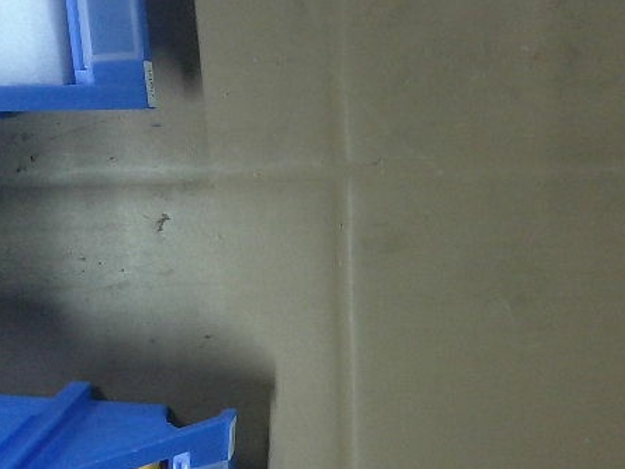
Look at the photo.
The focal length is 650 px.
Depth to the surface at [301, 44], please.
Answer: 40.5 cm
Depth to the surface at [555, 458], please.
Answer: 44.6 cm
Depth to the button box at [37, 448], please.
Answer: 36.3 cm
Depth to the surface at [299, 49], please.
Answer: 40.6 cm
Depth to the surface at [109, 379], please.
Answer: 44.6 cm
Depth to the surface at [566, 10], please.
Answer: 39.6 cm
